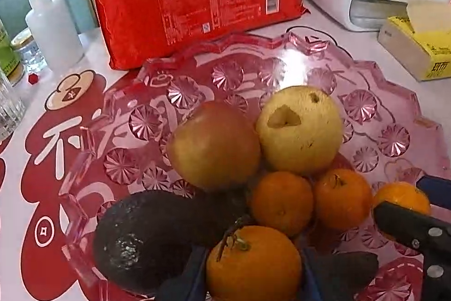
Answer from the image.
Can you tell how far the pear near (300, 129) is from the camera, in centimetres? 19.0 centimetres
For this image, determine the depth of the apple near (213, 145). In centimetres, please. 17.8 centimetres
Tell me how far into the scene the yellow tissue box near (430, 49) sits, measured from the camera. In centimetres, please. 27.9 centimetres
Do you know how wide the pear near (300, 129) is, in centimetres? 6.2 centimetres
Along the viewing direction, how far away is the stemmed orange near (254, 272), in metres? 0.096 metres
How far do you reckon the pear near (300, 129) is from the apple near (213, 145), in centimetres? 6.0 centimetres
